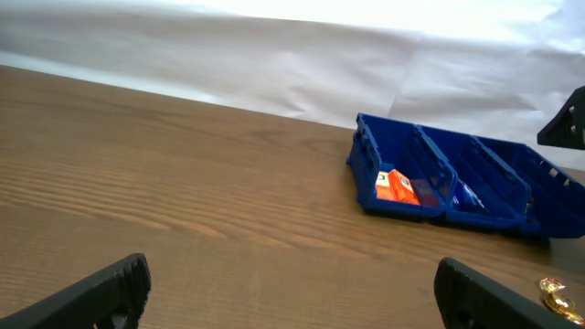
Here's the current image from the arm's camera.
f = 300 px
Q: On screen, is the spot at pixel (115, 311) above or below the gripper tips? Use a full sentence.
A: In the 2D image, the spot at pixel (115, 311) is below the gripper tips.
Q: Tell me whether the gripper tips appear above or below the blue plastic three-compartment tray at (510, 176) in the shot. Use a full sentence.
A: In the shot, the gripper tips are below the blue plastic three-compartment tray at (510, 176).
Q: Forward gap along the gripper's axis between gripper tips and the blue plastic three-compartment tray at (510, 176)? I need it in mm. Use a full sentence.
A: Moving straight along its axis, the tool tip reaches the level of the blue plastic three-compartment tray at (510, 176) after 291 mm.
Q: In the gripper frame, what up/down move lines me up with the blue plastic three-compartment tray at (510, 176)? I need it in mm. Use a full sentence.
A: The TCP, moving up or down in gripper coordinates to center on the blue plastic three-compartment tray at (510, 176), needs to go 114 mm down.
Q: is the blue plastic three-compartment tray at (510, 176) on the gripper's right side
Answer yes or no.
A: yes
